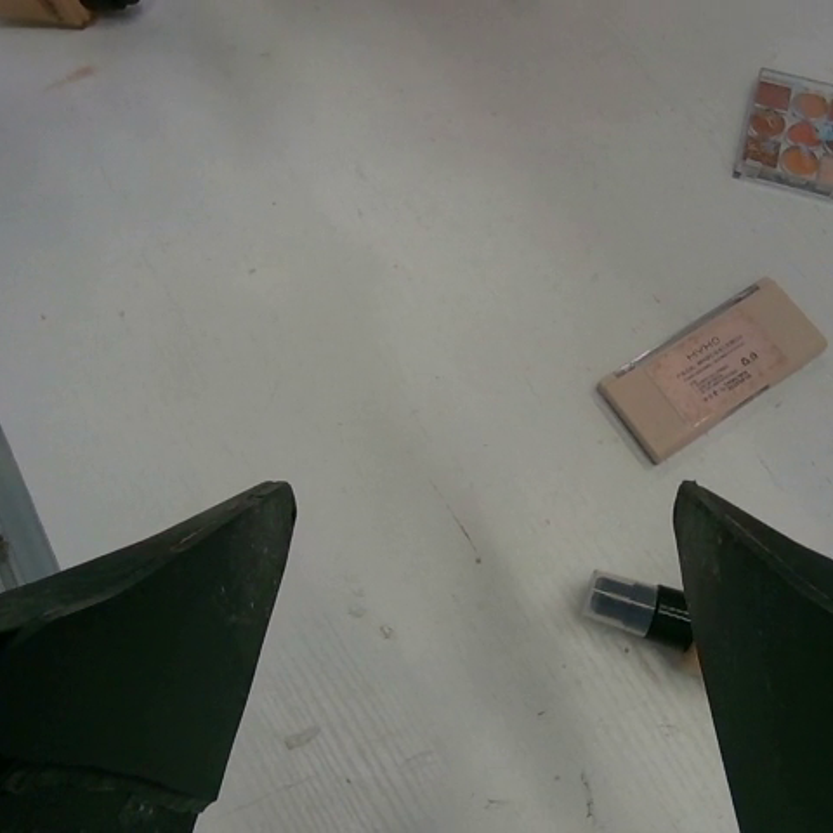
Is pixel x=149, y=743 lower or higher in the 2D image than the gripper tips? lower
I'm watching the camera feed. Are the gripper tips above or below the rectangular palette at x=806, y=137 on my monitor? below
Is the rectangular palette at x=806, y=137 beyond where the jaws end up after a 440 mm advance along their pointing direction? no
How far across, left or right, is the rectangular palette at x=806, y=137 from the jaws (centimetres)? right 16.6
